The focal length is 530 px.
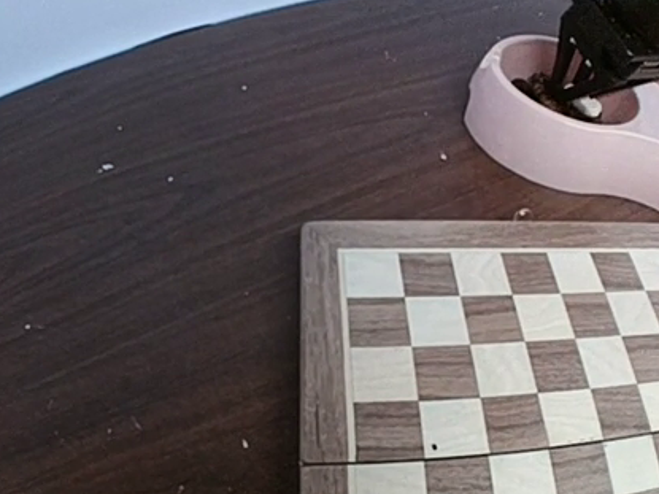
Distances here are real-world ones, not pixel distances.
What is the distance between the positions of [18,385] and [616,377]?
327 mm

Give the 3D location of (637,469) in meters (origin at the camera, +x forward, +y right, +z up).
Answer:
(0.217, 0.152, -0.106)

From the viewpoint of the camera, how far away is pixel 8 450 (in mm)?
233

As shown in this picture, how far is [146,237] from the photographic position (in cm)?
33.1

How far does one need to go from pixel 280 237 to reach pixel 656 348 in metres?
0.237

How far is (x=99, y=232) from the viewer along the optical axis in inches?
13.11

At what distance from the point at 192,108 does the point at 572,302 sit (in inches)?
12.64

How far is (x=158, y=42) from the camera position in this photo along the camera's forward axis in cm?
50.1

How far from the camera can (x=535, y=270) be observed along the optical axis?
0.963ft

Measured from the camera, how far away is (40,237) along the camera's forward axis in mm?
329

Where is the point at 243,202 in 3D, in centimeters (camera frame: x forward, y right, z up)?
(35.3, -5.7, 3.0)

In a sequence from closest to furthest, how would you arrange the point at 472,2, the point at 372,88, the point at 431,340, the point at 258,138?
the point at 431,340
the point at 258,138
the point at 372,88
the point at 472,2

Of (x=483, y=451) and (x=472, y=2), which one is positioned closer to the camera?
(x=483, y=451)

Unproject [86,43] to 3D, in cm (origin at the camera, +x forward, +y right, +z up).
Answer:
(48.9, -24.9, 21.4)

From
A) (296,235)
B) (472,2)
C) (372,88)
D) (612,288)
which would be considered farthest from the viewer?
(472,2)

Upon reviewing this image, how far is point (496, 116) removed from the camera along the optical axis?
381mm

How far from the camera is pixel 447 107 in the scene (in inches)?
17.03

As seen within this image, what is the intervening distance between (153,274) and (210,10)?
36.0 centimetres

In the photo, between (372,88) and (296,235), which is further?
(372,88)

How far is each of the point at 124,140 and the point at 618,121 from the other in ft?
1.328

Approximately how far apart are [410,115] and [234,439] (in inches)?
11.40

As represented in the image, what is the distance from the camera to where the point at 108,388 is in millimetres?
263

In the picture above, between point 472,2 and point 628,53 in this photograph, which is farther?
point 472,2
